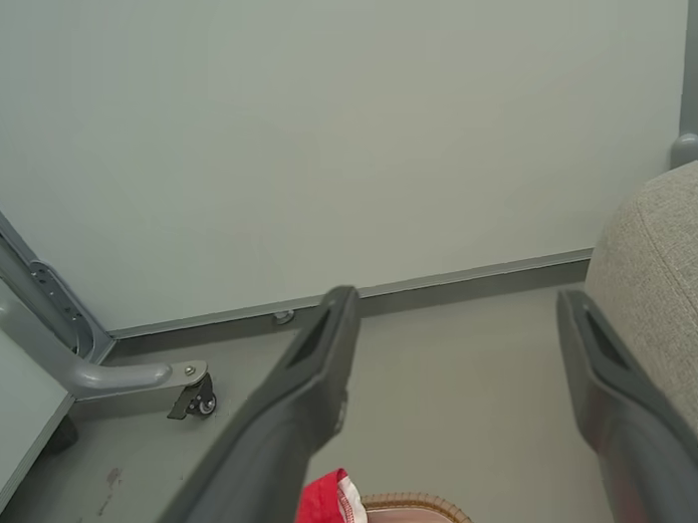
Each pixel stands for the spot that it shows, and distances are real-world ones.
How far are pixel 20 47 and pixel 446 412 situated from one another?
681mm

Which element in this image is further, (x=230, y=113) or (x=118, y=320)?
(x=118, y=320)

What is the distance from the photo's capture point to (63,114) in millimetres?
684

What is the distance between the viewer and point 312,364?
0.286ft

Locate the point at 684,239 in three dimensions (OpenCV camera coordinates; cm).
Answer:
(21.9, -1.5, 29.0)

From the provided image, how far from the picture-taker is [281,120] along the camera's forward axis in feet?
2.117

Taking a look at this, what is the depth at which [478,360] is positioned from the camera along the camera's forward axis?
689 mm

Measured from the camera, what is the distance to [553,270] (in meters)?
0.782

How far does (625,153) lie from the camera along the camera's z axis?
1.951 feet

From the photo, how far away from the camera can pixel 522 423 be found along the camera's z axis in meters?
0.585

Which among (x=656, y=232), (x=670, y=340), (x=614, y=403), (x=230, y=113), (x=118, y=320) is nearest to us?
(x=614, y=403)

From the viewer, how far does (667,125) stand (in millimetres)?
565

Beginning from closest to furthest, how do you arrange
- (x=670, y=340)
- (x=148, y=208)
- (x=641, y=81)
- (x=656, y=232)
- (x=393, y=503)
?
(x=670, y=340)
(x=656, y=232)
(x=393, y=503)
(x=641, y=81)
(x=148, y=208)

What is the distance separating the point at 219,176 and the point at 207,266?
16.2cm

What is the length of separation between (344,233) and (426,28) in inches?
11.91

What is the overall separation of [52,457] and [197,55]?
651 mm

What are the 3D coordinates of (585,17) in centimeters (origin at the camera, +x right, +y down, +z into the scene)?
(26.4, -27.7, 51.5)

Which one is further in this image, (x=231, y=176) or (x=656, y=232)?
(x=231, y=176)

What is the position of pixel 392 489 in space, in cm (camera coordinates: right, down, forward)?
(5.2, 27.1, 58.3)

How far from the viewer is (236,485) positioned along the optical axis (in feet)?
0.223

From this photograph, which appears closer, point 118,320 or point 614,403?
point 614,403

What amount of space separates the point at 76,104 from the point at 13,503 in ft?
1.896

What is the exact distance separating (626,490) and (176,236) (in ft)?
2.531
